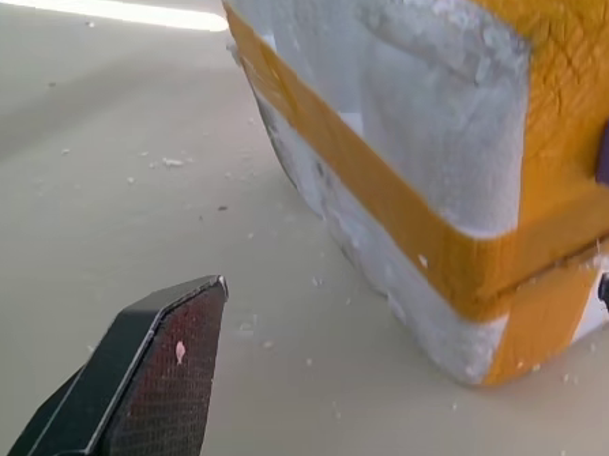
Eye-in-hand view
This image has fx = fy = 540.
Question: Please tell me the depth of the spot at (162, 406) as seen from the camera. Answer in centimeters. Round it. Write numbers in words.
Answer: Seven centimetres

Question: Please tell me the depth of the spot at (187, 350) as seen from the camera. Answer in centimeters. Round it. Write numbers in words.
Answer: Eight centimetres

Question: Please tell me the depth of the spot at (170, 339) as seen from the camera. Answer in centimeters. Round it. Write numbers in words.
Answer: Eight centimetres

